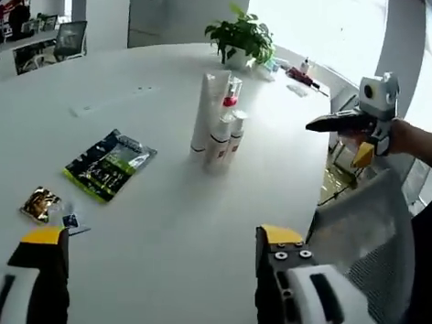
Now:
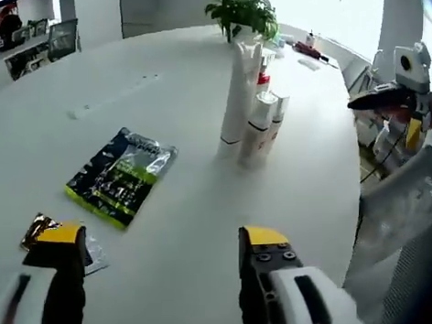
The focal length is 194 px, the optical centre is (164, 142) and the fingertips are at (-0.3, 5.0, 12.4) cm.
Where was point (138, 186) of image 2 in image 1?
[121, 174]
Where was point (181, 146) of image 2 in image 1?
[160, 149]
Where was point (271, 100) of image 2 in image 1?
[229, 119]
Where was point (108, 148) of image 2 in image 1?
[101, 144]
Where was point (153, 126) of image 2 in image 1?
[141, 130]
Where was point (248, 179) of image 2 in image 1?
[210, 181]
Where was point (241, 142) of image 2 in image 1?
[205, 150]
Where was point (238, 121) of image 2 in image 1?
[204, 133]
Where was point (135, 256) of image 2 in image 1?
[112, 226]
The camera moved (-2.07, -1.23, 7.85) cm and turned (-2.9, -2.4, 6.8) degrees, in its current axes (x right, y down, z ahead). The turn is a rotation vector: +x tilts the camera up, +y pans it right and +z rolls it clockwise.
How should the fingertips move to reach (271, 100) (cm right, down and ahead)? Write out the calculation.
In image 1: (229, 119)
Lens distortion: too large to triangulate
Depth ≈ 21.3 cm
Right of the camera ≈ 13.4 cm
Down from the camera ≈ -5.3 cm
Offset = (right, down, depth) - fingertips = (13.4, -5.3, 21.3) - (-0.3, 5.0, 12.4) = (13.7, -10.3, 8.9) cm
Between the fingers? no
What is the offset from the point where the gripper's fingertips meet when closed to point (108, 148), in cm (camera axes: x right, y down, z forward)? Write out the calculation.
In image 1: (101, 144)
Lens distortion: small
With the camera's turn undone = (101, 144) rotated by (2.9, 2.4, -6.8) degrees = (110, 141)
Shift in y = 141 - 148 = -7 px, too small to triangulate
Depth ≈ 31.8 cm
Right of the camera ≈ -9.5 cm
Down from the camera ≈ 1.1 cm
Offset = (right, down, depth) - fingertips = (-9.5, 1.1, 31.8) - (-0.3, 5.0, 12.4) = (-9.2, -3.9, 19.4) cm
Between the fingers? no
